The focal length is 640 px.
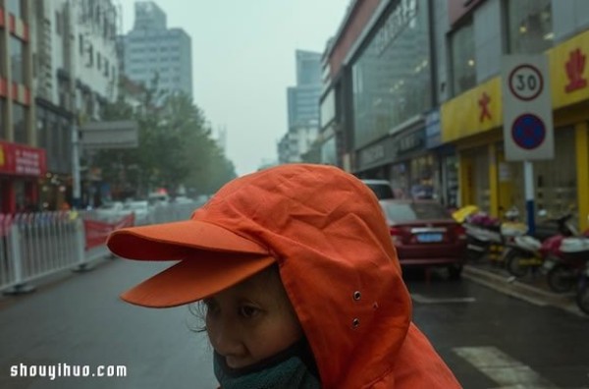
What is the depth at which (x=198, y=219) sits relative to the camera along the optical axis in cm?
121

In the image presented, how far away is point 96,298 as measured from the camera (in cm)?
971

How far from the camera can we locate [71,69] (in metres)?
43.5

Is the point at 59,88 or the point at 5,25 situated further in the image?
the point at 59,88

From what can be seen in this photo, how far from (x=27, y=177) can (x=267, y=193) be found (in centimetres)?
3554

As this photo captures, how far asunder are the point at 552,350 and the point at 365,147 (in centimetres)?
3618

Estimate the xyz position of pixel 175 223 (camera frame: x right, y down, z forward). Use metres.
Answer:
(-0.22, 0.05, 1.21)

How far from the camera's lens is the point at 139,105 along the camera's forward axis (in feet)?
170

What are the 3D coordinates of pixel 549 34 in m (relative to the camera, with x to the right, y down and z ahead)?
(5.55, -3.47, 14.03)

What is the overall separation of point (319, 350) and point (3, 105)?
110ft

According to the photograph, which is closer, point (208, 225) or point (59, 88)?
point (208, 225)

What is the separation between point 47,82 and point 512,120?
110 feet

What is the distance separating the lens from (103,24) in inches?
2191

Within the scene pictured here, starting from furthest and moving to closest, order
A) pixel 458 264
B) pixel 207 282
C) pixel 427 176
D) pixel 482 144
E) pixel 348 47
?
1. pixel 348 47
2. pixel 427 176
3. pixel 482 144
4. pixel 458 264
5. pixel 207 282

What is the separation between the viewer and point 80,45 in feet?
155

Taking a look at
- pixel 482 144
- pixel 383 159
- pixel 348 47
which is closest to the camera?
pixel 482 144

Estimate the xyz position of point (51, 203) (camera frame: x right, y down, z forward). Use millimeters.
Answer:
(-15960, 613, 42312)

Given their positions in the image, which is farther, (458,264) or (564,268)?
(458,264)

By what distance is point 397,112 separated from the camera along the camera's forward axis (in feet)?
104

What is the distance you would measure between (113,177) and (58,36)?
1158cm

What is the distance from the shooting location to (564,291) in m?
8.79

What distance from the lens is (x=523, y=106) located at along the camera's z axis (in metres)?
9.73

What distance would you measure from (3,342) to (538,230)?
10959 millimetres
